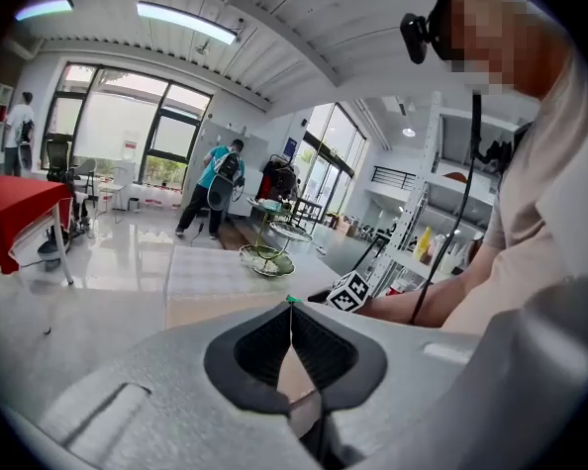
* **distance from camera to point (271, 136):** 10.3 feet
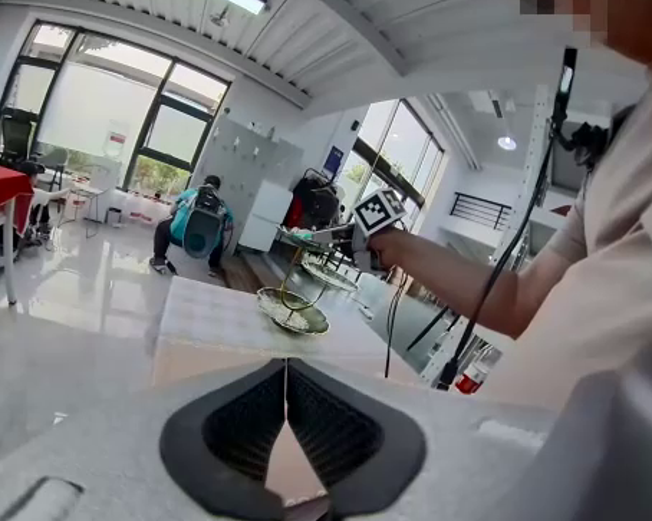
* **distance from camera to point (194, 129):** 8.6 feet
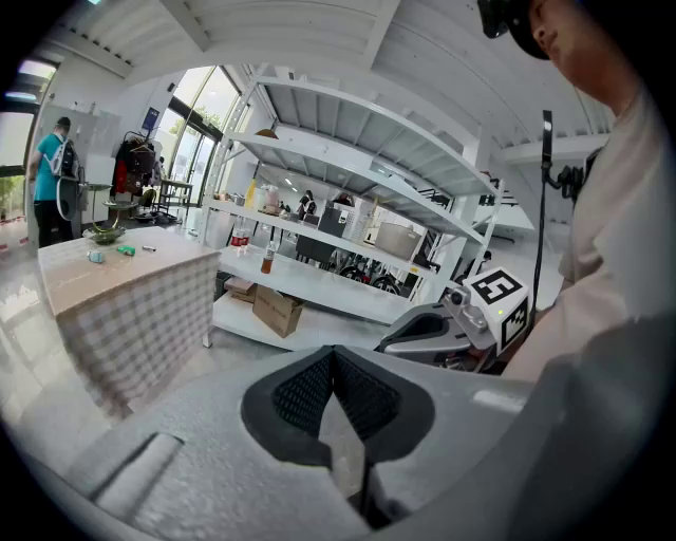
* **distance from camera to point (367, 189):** 3.8 feet
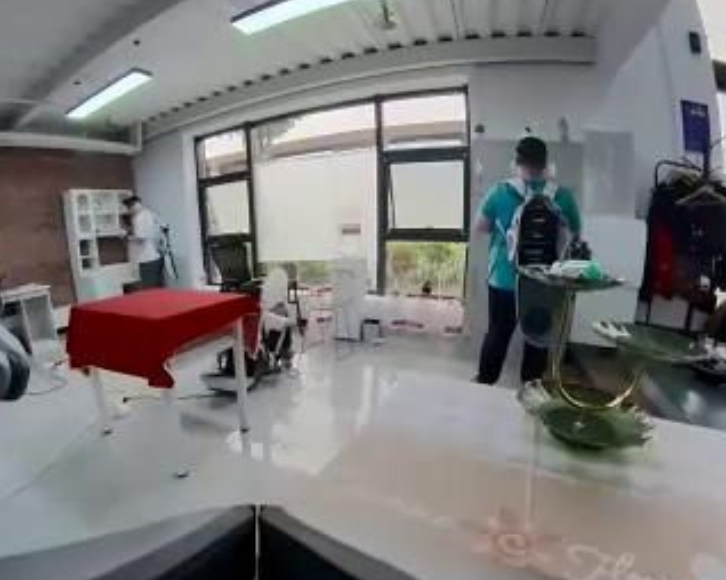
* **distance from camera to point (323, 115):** 13.1 feet
